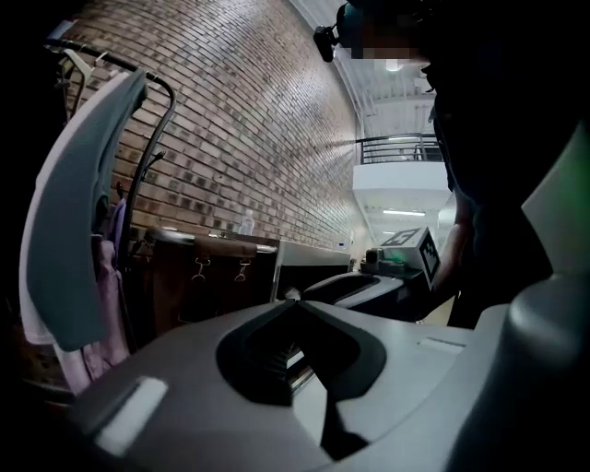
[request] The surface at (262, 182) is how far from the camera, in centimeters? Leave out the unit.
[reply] 91.3
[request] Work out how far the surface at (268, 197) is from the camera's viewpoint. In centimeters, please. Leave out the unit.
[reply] 98.0
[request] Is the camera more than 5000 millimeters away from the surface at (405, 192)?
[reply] no
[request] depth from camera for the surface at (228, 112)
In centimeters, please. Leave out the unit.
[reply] 61.8
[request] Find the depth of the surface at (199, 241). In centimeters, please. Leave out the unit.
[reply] 24.5
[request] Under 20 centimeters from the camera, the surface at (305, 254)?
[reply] no
